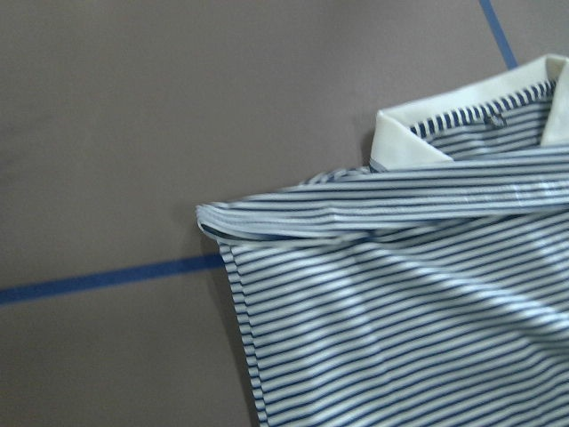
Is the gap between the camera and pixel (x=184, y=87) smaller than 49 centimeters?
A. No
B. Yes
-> B. Yes
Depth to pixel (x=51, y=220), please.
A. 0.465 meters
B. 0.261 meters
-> B. 0.261 meters
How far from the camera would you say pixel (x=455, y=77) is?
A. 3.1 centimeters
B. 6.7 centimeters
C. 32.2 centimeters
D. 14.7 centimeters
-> C. 32.2 centimeters
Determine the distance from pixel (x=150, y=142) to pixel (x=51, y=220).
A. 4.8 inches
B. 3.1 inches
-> B. 3.1 inches
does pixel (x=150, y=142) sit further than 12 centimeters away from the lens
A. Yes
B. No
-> A. Yes
